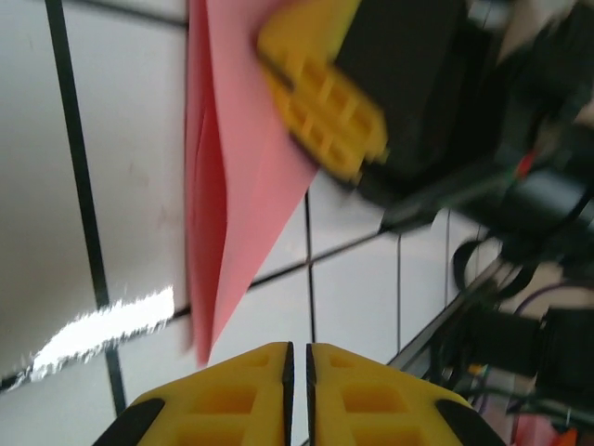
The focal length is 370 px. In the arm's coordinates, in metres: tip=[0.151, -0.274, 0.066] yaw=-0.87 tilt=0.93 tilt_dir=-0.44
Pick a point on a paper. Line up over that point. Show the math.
Paper: at (231, 186)
Where the gripper would land: (173, 308)
Error right in the picture ≈ 0.027 m
Error up in the picture ≈ 0.043 m
Picture right, in the arm's axes = (cos(yaw), sin(yaw)) = (cos(-0.87), sin(-0.87)) = (0.645, -0.764)
Picture up, in the arm's axes = (-sin(yaw), cos(yaw)) = (0.764, 0.645)
Move = error right × picture right + error up × picture up = 0.027 × (0.645, -0.764) + 0.043 × (0.764, 0.645) = (0.050, 0.007) m
Target = tip + move = (0.151, -0.274) + (0.050, 0.007) = (0.201, -0.267) m
Length of the move = √(0.050² + 0.007²) = 0.050 m
Lined up before the move (within 0.02 m)? 0.050 ≥ 0.02, so no
